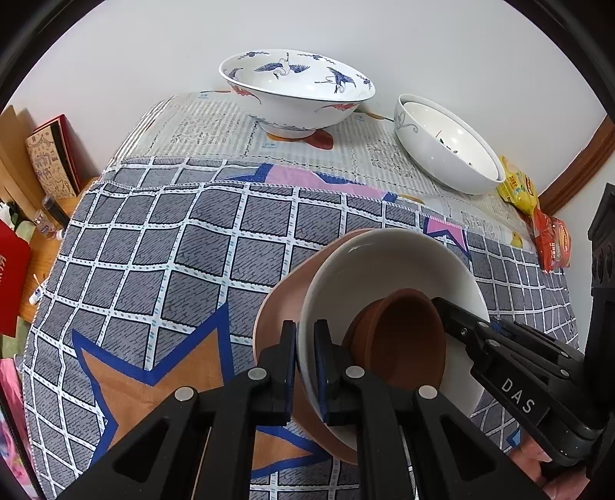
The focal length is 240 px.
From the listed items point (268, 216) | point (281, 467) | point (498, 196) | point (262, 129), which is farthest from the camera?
point (498, 196)

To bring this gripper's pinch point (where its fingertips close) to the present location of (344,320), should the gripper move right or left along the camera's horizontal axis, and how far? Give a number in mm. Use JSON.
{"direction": "right", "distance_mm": 23}

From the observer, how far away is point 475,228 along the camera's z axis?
0.822ft

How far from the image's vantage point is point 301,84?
265mm

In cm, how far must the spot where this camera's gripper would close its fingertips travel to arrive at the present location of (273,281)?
5.2

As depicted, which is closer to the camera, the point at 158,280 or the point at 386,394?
the point at 386,394

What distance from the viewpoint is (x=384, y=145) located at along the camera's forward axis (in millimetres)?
291

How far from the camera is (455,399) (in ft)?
0.35

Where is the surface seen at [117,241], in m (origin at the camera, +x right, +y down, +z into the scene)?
(-0.159, -0.022, 0.155)

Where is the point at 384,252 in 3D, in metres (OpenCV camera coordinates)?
(0.048, -0.009, 0.133)

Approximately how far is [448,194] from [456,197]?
0.049 feet

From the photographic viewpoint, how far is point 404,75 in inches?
10.22

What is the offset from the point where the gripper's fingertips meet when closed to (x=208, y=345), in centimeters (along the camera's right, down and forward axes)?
(-6.2, 1.6, 0.9)

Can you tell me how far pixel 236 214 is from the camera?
181 millimetres

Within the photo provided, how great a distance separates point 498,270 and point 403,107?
244 millimetres

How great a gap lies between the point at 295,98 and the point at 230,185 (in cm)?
9.6

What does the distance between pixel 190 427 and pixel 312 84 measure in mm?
379

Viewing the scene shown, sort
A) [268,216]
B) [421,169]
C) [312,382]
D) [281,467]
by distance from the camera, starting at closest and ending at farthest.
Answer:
1. [312,382]
2. [281,467]
3. [268,216]
4. [421,169]

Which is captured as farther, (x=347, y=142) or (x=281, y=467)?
(x=347, y=142)

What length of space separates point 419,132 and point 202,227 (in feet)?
0.83

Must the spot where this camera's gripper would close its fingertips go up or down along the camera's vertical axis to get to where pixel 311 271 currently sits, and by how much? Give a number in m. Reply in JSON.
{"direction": "up", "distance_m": 0.032}

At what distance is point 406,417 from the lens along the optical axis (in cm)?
6.2

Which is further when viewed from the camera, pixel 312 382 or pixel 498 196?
pixel 498 196

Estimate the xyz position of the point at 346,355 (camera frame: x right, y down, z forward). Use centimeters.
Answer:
(1.7, 3.5, 9.0)

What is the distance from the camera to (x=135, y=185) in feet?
0.60

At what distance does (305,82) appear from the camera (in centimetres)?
26.4

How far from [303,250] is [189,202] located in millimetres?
106
